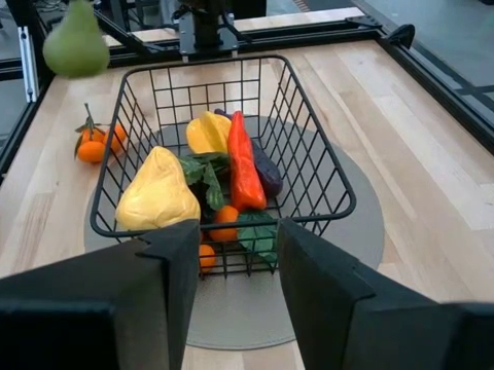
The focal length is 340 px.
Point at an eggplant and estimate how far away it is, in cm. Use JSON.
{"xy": [268, 171], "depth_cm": 40.4}
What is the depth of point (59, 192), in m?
0.480
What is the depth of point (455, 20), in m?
2.683
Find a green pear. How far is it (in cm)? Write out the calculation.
Position in the image: (75, 50)
Edges: (43, 52), (100, 31)
Span in the image = √((100 - 43)² + (52 - 31)²) = 61 px
Physical span ≈ 8.2 cm
Distance = focal length × physical span / span in the image = 340 × 8.2 / 61 = 45.7 cm
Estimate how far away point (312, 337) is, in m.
0.075
